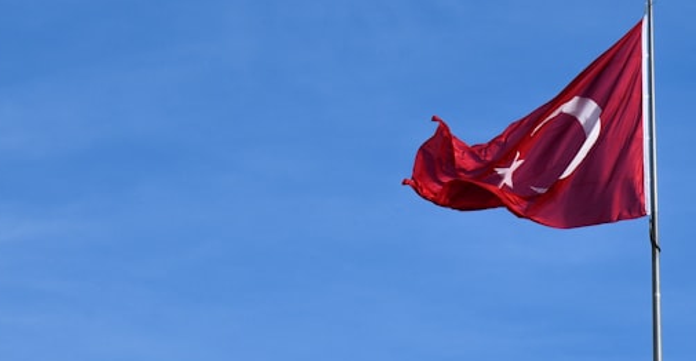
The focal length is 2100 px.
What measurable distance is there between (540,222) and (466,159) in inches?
94.2

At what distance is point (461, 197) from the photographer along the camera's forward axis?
44.4 metres

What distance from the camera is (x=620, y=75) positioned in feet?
145

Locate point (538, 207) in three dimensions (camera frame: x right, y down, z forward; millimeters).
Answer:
(3944, 558, 43452)

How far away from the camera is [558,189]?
4353 cm

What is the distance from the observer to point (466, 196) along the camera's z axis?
4433cm

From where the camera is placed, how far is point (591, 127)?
43713 mm

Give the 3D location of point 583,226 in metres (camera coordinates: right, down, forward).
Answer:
(4.84, 0.95, 43.00)

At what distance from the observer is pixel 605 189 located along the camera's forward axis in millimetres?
43161

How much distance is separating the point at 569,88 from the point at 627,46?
1562 millimetres

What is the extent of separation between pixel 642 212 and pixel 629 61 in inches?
142

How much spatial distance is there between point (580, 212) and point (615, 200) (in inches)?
30.0

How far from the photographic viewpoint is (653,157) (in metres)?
42.3

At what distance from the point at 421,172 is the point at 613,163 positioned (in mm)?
4178

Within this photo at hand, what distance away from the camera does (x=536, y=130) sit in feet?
145

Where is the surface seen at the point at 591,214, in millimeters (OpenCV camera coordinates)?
(5015, 695, 43050)

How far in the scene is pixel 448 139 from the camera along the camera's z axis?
44.5 m
